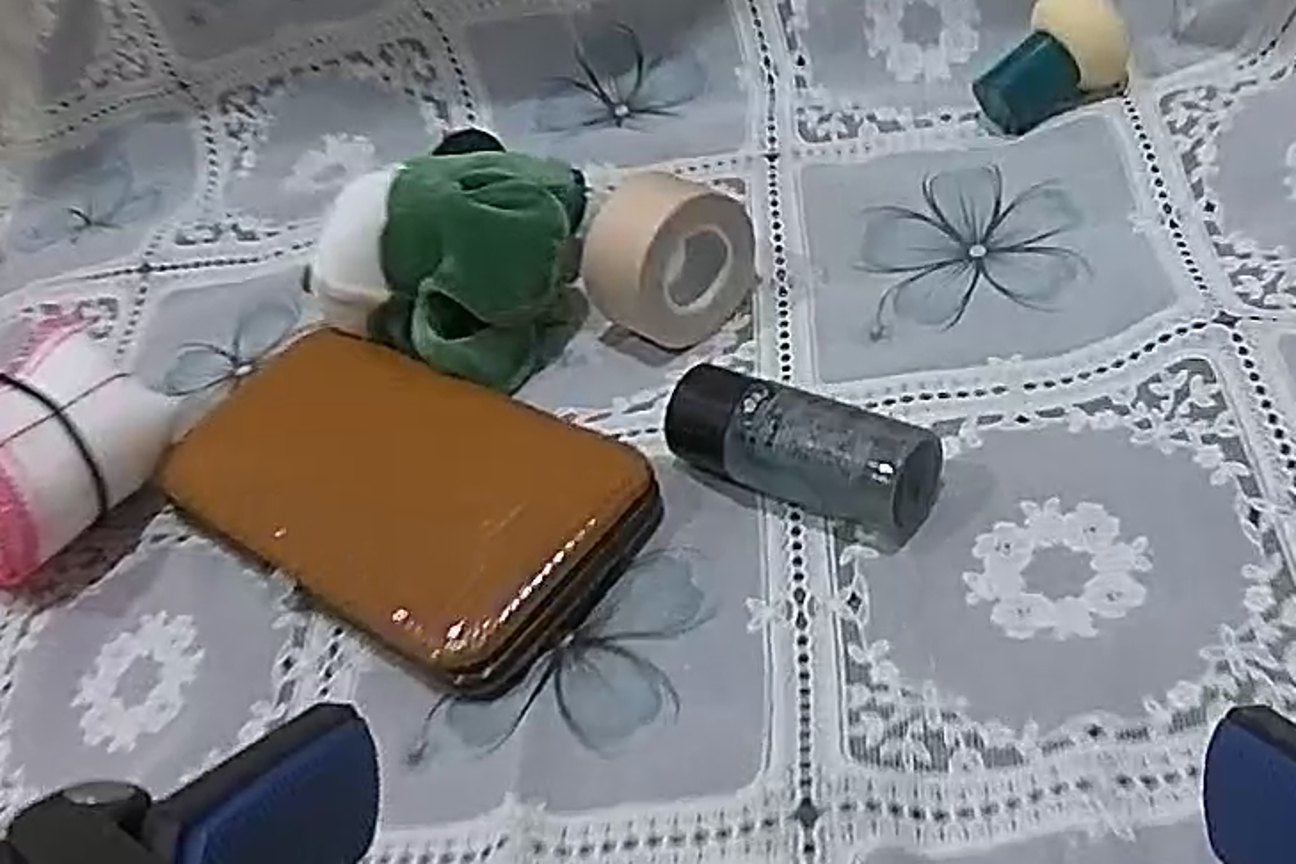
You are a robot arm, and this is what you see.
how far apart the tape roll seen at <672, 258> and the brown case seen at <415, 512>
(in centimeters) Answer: 10.6 cm
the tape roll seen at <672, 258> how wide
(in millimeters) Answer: 54 mm
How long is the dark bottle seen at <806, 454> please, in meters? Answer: 0.071 m
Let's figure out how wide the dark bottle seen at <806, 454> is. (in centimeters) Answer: 2.7 cm
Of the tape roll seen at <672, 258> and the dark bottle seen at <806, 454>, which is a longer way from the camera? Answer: the tape roll
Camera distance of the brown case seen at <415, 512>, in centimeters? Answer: 33.2 cm
